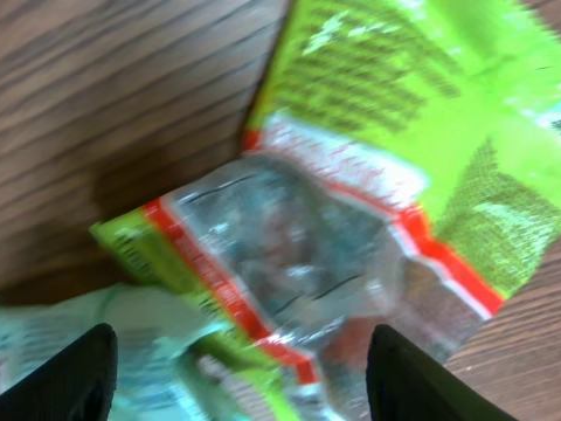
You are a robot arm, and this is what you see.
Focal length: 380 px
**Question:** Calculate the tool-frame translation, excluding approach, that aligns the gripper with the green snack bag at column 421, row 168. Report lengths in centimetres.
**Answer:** right: 5.4, up: 3.5

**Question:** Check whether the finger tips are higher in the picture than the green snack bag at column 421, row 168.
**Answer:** no

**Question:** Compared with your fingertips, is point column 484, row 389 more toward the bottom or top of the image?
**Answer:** bottom

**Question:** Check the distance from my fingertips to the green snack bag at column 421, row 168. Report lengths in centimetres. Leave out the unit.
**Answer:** 7.2

